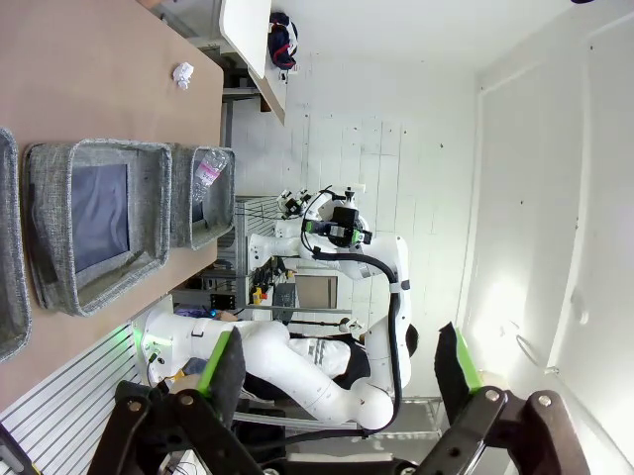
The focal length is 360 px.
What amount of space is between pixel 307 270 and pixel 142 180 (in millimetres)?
2486

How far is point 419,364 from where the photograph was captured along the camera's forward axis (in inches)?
145.75

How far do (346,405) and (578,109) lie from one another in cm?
206.5

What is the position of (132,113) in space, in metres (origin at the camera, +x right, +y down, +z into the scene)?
(-0.343, -0.238, 0.569)

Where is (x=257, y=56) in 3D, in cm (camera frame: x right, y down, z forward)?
(-27.1, -81.1, 141.0)

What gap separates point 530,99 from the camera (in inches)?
86.15

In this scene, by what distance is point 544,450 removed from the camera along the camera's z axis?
7.3 cm

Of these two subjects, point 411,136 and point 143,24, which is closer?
point 143,24

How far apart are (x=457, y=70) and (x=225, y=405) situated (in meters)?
3.75

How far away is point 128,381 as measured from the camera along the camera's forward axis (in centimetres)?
79.5

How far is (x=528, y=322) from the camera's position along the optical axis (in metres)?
2.21

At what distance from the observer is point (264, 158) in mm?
3428

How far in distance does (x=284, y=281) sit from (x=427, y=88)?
7.430ft

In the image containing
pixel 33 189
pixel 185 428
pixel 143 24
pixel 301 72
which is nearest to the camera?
pixel 185 428

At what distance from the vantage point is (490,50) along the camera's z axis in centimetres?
254.2

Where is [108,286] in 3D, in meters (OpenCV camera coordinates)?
(-0.315, 0.065, 0.472)

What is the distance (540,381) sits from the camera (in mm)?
1937

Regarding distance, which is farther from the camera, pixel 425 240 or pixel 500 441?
pixel 425 240

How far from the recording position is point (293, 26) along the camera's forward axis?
237.5 centimetres

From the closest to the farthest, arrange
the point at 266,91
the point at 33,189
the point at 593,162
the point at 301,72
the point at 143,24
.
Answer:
the point at 33,189 < the point at 143,24 < the point at 593,162 < the point at 266,91 < the point at 301,72

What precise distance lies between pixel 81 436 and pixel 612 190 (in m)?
2.30

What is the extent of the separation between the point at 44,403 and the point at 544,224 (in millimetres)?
2625
